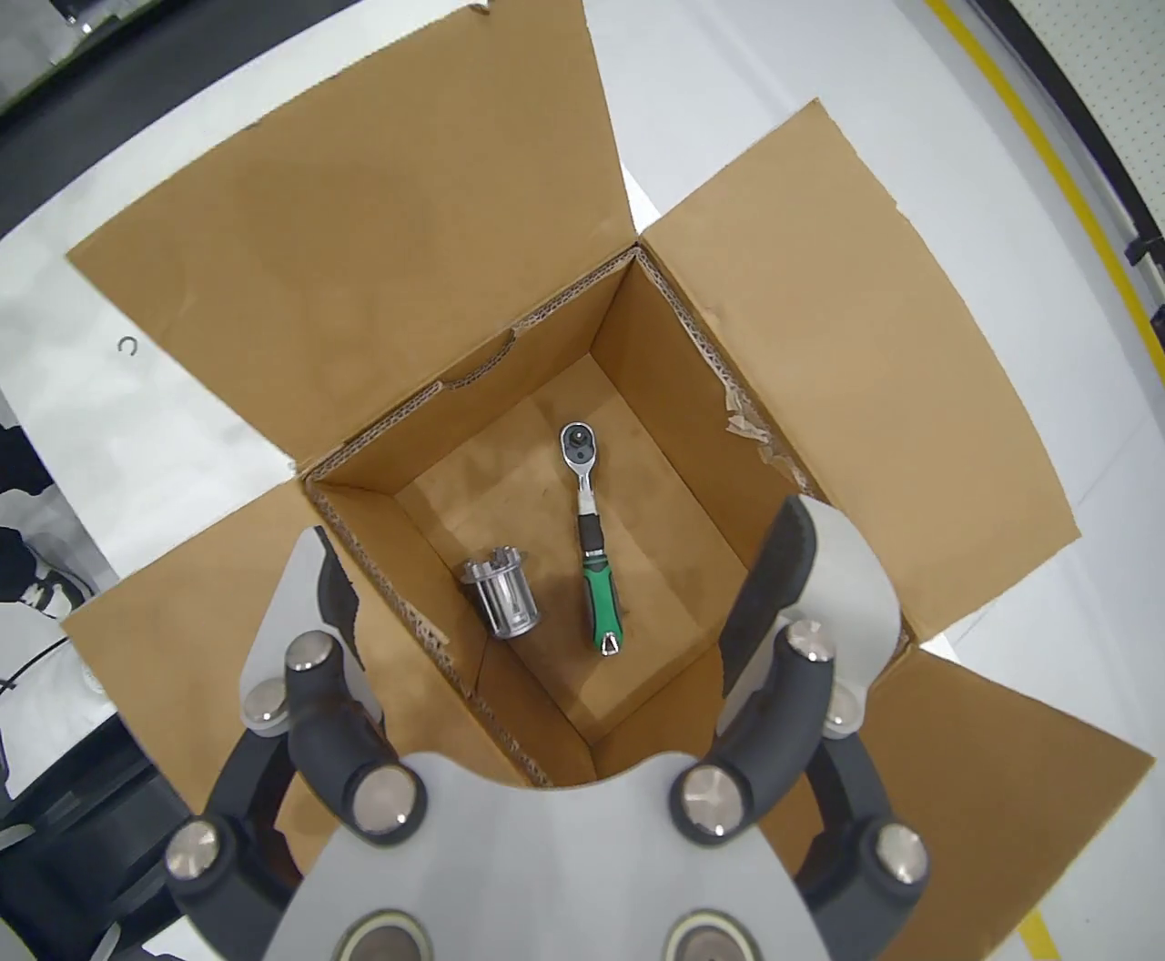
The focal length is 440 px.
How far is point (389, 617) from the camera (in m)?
0.226
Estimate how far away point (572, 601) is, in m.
0.395
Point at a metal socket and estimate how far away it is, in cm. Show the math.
Location: (505, 601)
Opposite edges: (487, 559), (519, 636)
Apparent size = √((519 - 487)² + (636 - 559)²) = 83 px
Actual size ≈ 6.5 cm
Distance from the camera = focal length × actual size / apparent size = 440 × 6.5 / 83 = 34.5 cm
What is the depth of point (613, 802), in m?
0.057
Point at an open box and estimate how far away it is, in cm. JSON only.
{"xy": [363, 255], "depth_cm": 19.0}
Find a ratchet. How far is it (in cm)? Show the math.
Location: (590, 536)
Opposite edges: (574, 421), (612, 654)
Apparent size = √((612 - 574)² + (654 - 421)²) = 236 px
Actual size ≈ 20.2 cm
Distance from the camera = focal length × actual size / apparent size = 440 × 20.2 / 236 = 37.7 cm
